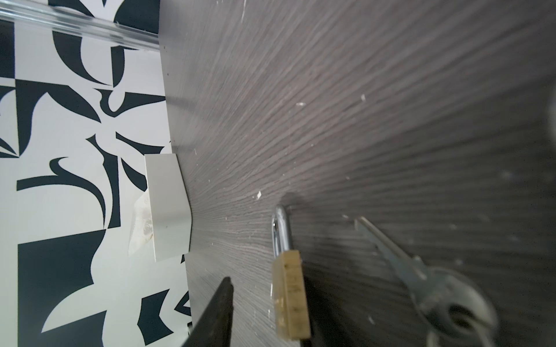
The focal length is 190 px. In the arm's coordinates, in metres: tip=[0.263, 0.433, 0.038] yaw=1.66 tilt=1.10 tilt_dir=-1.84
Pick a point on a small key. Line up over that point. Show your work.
Small key: at (446, 298)
Where the gripper would land: (293, 274)
Error right in the image: about 0.059 m
Error up in the image: about 0.028 m, ignoring height (the point only appears below the landing spot because of the viewpoint)
Image right, in the arm's axes = (cos(yaw), sin(yaw)) = (cos(1.66), sin(1.66)) = (-0.089, 0.996)
Image up, in the arm's axes = (-sin(yaw), cos(yaw)) = (-0.996, -0.089)
Move = error right * image right + error up * image up = 0.059 * (-0.089, 0.996) + 0.028 * (-0.996, -0.089) = (-0.033, 0.056) m
Goal = tip + move = (0.263, 0.433) + (-0.033, 0.056) = (0.230, 0.489) m
Length of the move = sqrt((-0.033)^2 + 0.056^2) = 0.065 m
Already lined up (within 0.02 m)? 0.065 >= 0.02, so no
